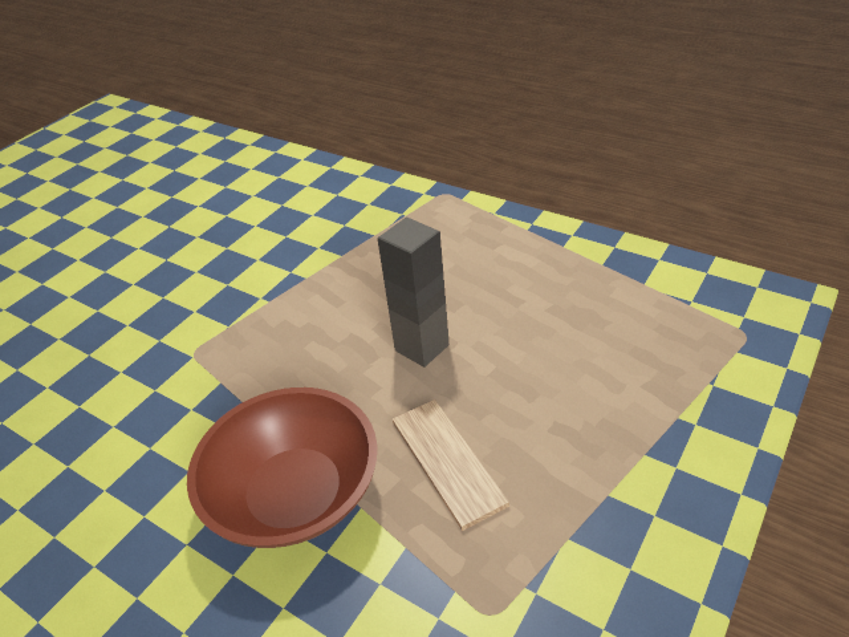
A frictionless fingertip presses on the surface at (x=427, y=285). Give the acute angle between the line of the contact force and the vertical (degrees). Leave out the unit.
90
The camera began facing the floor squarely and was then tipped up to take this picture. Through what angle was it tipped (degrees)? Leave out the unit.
48
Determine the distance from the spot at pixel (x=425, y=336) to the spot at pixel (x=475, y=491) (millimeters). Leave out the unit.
107
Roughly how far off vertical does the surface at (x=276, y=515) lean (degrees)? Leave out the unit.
90
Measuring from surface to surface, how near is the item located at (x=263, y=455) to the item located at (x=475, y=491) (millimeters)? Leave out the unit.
29
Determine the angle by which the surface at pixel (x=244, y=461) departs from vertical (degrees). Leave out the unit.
47
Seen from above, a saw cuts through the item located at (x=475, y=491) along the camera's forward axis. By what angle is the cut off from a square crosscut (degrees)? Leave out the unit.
62
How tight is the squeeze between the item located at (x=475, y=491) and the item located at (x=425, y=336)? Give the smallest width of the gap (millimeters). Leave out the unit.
32
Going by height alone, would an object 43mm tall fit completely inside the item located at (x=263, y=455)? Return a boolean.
false
